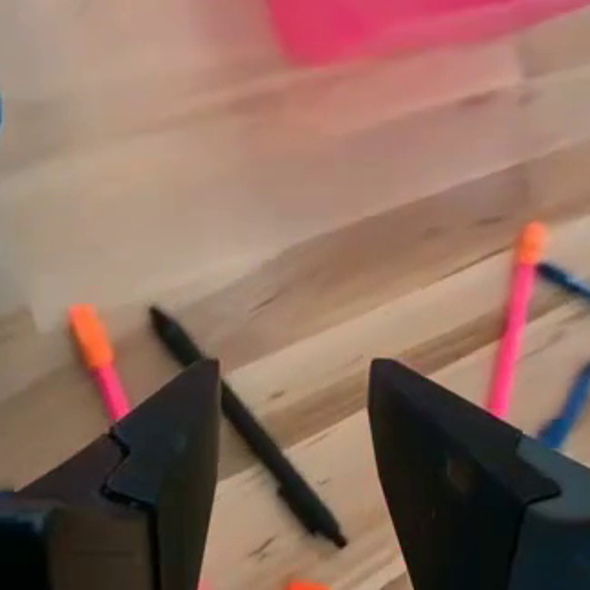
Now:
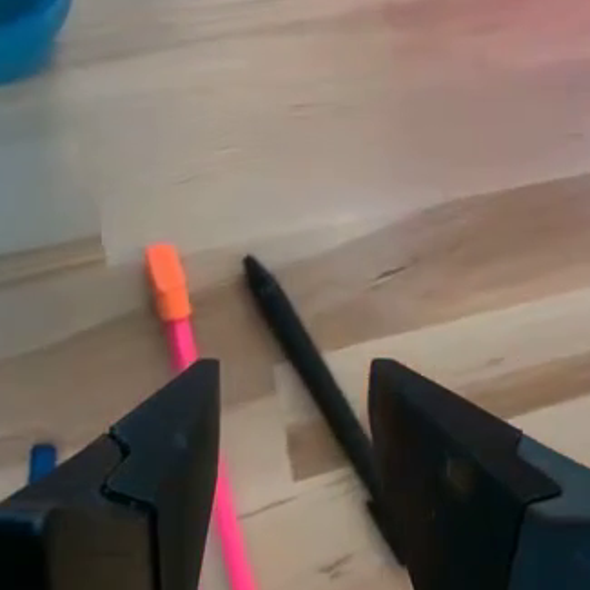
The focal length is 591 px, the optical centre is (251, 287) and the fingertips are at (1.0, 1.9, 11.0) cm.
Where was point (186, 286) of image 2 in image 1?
[106, 337]
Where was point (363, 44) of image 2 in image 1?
[220, 131]
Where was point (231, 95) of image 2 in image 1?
[121, 183]
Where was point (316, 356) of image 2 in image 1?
[218, 378]
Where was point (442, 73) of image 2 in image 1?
[282, 145]
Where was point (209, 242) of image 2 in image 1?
[120, 300]
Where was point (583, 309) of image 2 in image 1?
[417, 307]
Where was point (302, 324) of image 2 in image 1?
[202, 354]
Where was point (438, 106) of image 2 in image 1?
[283, 170]
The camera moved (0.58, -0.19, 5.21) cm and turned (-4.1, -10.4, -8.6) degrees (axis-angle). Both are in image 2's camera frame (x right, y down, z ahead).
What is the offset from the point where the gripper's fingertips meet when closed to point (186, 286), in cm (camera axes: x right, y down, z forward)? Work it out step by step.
Same point in image 1: (106, 337)
Lens distortion: small
Corrected for the turn = (106, 337) rotated by (4.1, 10.4, 8.6) degrees = (213, 280)
Shift in x = 213 - 186 = 27 px
Pixels from centre = 213 - 251 = -38 px
Depth = (focal length * move right - pixels from centre * move ahead) / shift = (591 * 0.58 - (-38) * 5.21) / 27 = (342.78 - (-197.98)) / 27 = 540.76 / 27 = 20.0 cm
Right of the camera = (x - centre x) * depth / focal length = (186 - 251) * 20.0 / 591 = -2.2 cm
Down from the camera = (y - centre y) * depth / focal length = (286 - 287) * 20.0 / 591 = 0.0 cm
From the fingertips = (right, down, depth) - fingertips = (-2.2, 0.0, 20.0) - (1.0, 1.9, 11.0) = (-3.2, -1.9, 9.0) cm
Would closing now pinch that exact spot? no
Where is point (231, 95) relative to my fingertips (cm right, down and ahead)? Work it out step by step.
Same point in image 1: (121, 183)
Lens distortion: small
Corrected for the turn = (121, 183) rotated by (4.1, 10.4, 8.6) degrees = (249, 131)
Shift in y = 131 - 95 = 36 px
Pixels from centre = 131 - 287 = -156 px
Depth = (focal length * move down - pixels from centre * move ahead) / shift = (591 * (-0.19) - (-156) * 5.21) / 36 = (-112.29 - (-812.76)) / 36 = 700.47 / 36 = 19.5 cm
Right of the camera = (x - centre x) * depth / focal length = (231 - 251) * 19.5 / 591 = -0.7 cm
Down from the camera = (y - centre y) * depth / focal length = (95 - 287) * 19.5 / 591 = -6.3 cm
From the fingertips = (right, down, depth) - fingertips = (-0.7, -6.3, 19.5) - (1.0, 1.9, 11.0) = (-1.7, -8.2, 8.5) cm
Would closing now pinch that exact spot? no
